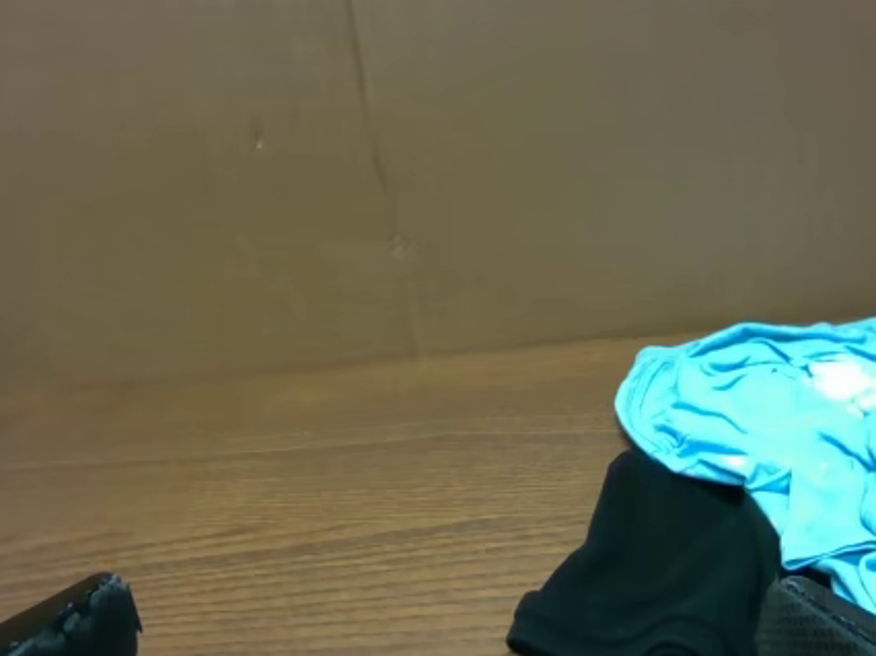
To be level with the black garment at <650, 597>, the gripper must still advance 18 cm.
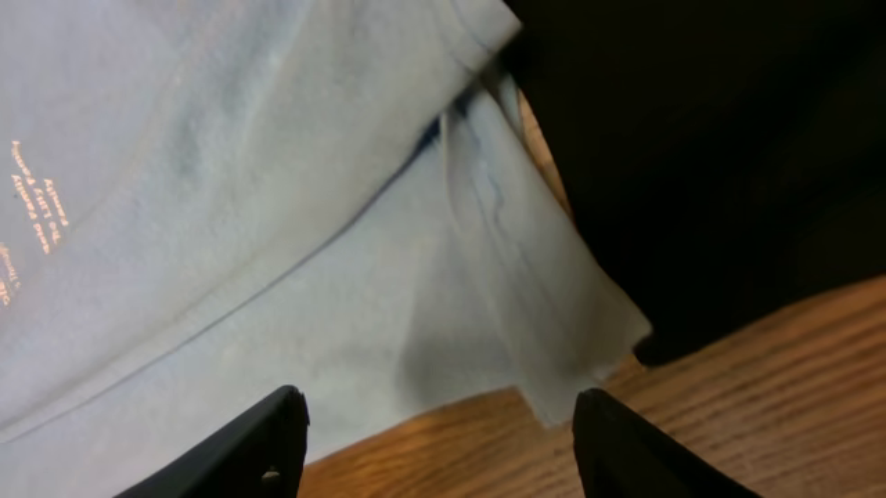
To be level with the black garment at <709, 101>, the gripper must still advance 5 cm.
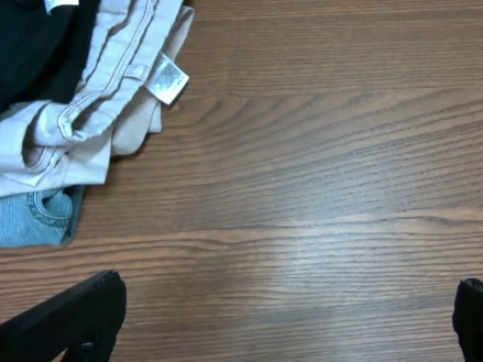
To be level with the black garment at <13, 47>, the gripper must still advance 18 cm.
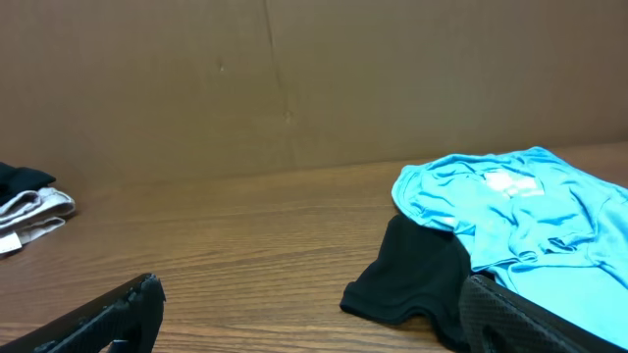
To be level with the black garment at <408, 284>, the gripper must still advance 18 cm.
